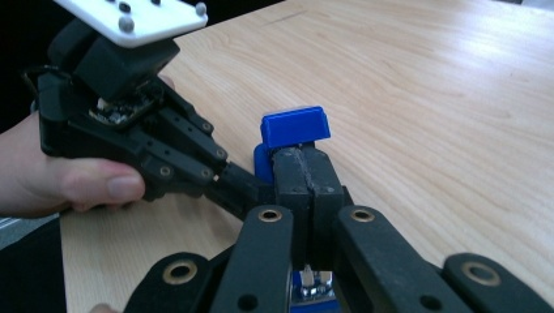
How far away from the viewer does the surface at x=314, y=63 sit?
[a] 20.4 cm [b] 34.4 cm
[b] 34.4 cm
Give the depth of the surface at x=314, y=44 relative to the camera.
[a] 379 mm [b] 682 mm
[a] 379 mm
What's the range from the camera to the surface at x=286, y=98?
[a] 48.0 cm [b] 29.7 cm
[b] 29.7 cm
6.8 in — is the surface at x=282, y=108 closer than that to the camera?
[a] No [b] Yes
[a] No
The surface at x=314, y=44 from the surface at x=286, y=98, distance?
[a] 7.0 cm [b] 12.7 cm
[b] 12.7 cm
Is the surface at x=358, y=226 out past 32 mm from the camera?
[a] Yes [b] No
[a] Yes
